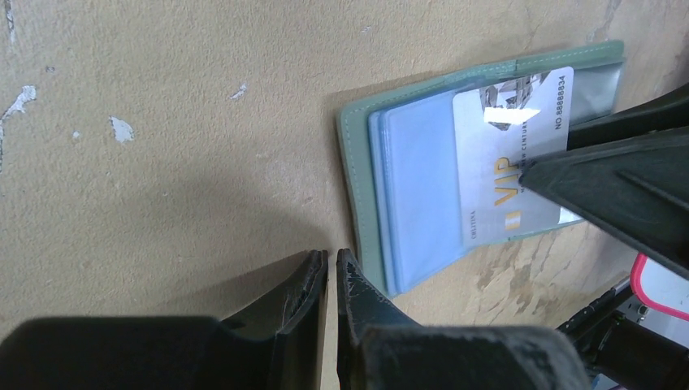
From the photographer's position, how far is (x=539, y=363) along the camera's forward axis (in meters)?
0.030

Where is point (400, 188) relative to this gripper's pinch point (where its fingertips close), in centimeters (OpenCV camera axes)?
(3.0, -2.9, 0.3)

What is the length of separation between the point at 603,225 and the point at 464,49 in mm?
100

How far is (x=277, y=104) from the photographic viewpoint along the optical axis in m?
0.123

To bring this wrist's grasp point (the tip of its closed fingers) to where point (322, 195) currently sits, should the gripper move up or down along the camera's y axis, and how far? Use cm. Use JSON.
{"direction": "up", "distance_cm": 2.6}

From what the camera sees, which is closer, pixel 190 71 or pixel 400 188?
pixel 190 71

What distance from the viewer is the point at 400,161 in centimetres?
14.7

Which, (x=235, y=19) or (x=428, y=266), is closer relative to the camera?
(x=235, y=19)

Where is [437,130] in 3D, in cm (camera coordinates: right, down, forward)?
(3.8, -3.0, 15.2)

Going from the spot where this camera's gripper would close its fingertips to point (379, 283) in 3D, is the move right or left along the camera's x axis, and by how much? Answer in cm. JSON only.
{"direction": "right", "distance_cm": 2.2}

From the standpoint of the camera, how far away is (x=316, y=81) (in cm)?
12.9

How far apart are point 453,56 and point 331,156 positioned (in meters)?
0.076

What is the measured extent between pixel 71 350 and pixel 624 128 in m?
0.208

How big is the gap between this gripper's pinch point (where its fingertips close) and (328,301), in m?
0.027

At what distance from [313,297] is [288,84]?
0.074 m

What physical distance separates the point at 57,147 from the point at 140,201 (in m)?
0.025

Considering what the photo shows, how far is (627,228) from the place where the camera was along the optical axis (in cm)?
14.9

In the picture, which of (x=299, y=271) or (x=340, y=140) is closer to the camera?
(x=299, y=271)

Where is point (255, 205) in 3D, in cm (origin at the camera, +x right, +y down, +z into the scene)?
(-3.5, 0.3, 13.0)

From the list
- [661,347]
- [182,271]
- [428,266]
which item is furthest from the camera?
[661,347]

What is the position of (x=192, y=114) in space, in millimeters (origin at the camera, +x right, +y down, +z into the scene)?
(-50, -26, 110)

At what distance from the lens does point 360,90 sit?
5.49 inches

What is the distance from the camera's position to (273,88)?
0.121 m

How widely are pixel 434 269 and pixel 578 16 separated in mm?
170

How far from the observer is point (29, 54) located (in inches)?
3.40

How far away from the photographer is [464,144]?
0.526 ft

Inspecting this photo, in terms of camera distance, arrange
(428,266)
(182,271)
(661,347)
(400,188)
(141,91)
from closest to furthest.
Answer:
(141,91) → (182,271) → (400,188) → (428,266) → (661,347)
